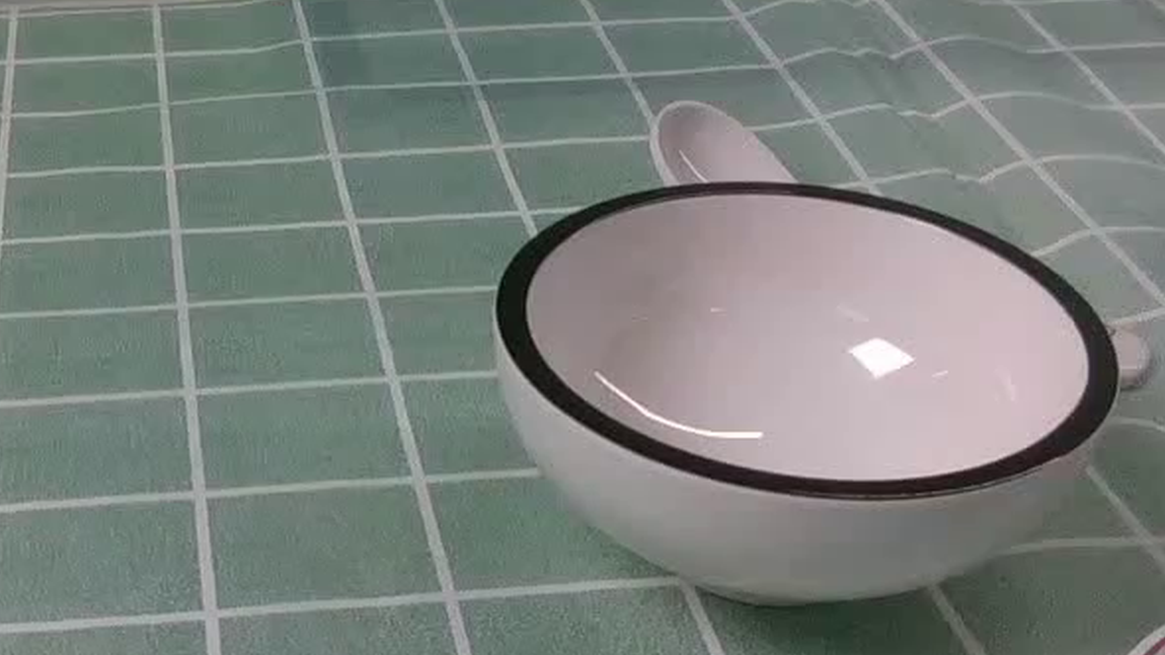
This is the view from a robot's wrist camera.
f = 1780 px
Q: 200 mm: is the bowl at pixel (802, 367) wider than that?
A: No
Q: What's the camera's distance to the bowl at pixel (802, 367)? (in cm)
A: Somewhere near 37.4 cm.
